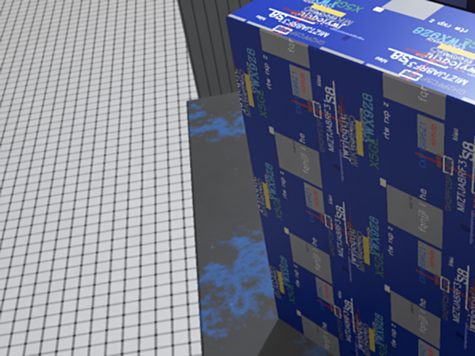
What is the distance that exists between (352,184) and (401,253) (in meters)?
0.038

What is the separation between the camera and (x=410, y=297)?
1.185 ft

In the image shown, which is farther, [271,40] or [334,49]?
[271,40]

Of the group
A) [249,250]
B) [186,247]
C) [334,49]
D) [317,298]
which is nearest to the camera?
[334,49]

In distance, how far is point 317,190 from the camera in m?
0.371

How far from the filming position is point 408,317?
37.2 cm

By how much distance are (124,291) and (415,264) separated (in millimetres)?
1403

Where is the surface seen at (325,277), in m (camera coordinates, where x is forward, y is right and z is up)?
(0.410, 0.046, -0.053)

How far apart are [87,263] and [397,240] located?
1503mm

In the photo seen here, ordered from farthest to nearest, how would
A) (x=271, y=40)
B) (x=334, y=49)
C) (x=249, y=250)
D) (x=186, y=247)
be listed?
(x=186, y=247) > (x=249, y=250) > (x=271, y=40) > (x=334, y=49)

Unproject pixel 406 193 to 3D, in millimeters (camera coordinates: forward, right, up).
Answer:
(323, 70, -6)

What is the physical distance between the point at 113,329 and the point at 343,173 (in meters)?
1.339

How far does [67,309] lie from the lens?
1.677m

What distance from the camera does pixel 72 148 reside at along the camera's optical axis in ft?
7.048

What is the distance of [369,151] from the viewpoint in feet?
1.070

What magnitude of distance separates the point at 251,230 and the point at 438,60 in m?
0.270

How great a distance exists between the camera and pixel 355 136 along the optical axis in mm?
327

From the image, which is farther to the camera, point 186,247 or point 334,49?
point 186,247

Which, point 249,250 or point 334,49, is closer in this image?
point 334,49

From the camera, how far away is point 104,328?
1619 millimetres

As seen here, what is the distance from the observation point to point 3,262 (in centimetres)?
182.7

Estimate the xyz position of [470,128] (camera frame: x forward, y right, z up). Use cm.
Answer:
(27.7, 8.3, 1.8)

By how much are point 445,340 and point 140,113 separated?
1.932 m
